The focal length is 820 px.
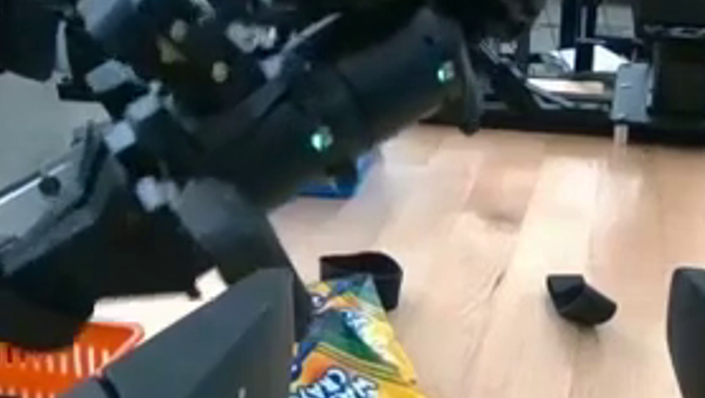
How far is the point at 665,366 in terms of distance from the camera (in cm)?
40.7

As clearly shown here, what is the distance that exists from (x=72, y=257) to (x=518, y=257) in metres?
0.312

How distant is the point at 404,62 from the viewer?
287 mm

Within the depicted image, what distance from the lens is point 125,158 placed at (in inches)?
11.22

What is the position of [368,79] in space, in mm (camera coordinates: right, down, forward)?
(6, -42, 285)

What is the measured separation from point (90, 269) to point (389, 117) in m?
0.117

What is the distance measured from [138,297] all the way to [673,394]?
0.827 ft

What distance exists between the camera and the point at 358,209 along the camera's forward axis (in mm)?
607

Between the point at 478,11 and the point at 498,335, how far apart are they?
202 millimetres

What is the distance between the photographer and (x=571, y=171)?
66.0 centimetres

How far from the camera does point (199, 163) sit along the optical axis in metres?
0.283

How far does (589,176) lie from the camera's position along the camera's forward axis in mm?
653

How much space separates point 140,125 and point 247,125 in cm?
3.7

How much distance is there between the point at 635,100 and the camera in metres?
0.754

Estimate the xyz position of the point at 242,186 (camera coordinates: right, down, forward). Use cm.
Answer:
(-3.7, -0.5, 28.5)

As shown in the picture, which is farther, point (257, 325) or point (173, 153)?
point (173, 153)

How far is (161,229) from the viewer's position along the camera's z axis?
287 mm

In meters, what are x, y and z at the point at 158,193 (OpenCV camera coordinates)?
(-0.065, -0.002, 0.284)

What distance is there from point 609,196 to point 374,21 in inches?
15.13
